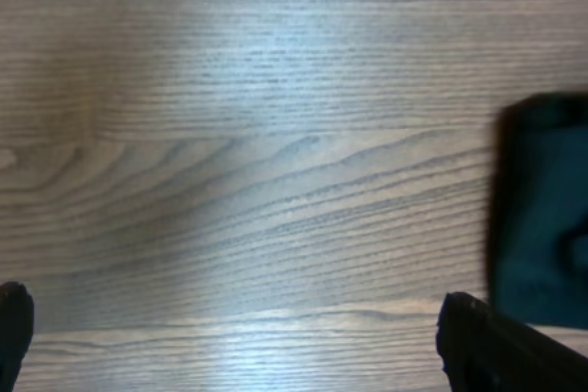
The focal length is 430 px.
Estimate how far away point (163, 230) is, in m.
0.27
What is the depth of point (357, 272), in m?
0.29
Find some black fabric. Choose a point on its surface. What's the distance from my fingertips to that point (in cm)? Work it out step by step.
Where the fingertips would meet: at (234, 307), depth ≈ 9.5 cm
Black fabric: at (574, 205), depth ≈ 28.9 cm
Ahead = object depth − fingertip depth = 28.9 − 9.5 = 19.4 cm
Right of the fingertips ≈ 23.0 cm
Down from the fingertips ≈ 0.0 cm
Distance = √(ahead² + right² + down²) = √(19.4² + 23.0² + 0.0²) = 30.1 cm
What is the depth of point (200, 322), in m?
0.29
